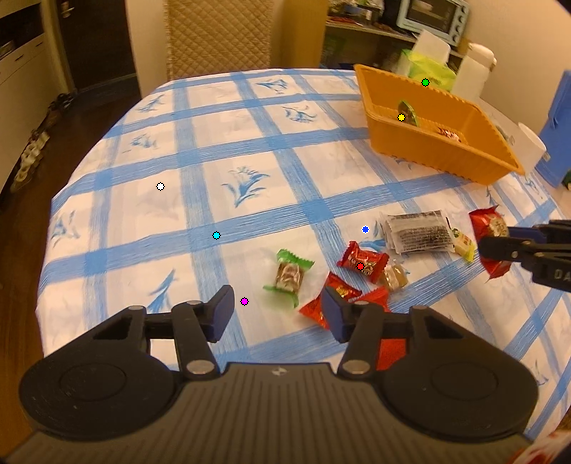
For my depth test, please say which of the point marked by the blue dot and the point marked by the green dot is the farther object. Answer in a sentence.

Between the point marked by the blue dot and the point marked by the green dot, the greater distance from the camera belongs to the point marked by the green dot.

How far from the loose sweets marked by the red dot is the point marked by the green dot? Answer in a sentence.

The actual distance between the point marked by the green dot and the loose sweets marked by the red dot is close to 53.7cm.

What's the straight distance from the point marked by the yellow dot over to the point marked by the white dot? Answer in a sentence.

Going straight from the point marked by the yellow dot to the point marked by the white dot covers 40.7cm.

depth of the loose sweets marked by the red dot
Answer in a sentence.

From the lens, the loose sweets marked by the red dot is about 21.5cm away.

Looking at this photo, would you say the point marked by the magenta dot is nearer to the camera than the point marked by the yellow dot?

yes

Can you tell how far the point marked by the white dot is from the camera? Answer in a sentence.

From the look of it, the point marked by the white dot is 27.3cm from the camera.

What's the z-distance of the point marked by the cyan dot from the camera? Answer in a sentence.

From the look of it, the point marked by the cyan dot is 24.1cm from the camera.

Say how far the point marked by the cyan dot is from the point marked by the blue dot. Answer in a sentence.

A string stretched from the point marked by the cyan dot to the point marked by the blue dot would measure 14.6cm.

